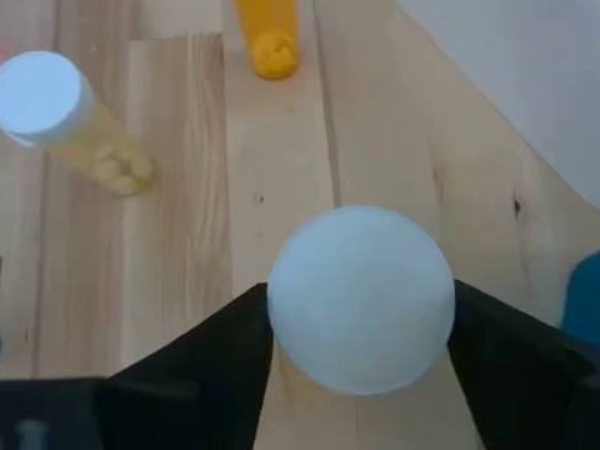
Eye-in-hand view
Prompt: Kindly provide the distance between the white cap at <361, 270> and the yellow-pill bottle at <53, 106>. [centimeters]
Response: Straight line: 9.6 cm.

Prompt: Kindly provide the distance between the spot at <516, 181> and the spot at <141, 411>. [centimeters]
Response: Straight line: 17.1 cm.

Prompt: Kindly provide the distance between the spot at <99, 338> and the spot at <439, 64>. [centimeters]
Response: Straight line: 18.7 cm.

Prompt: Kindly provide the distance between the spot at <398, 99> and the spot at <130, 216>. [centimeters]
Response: Straight line: 12.7 cm.

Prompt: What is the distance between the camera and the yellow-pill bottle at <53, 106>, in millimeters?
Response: Close to 115 mm.

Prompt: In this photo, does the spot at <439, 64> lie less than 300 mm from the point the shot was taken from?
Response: yep

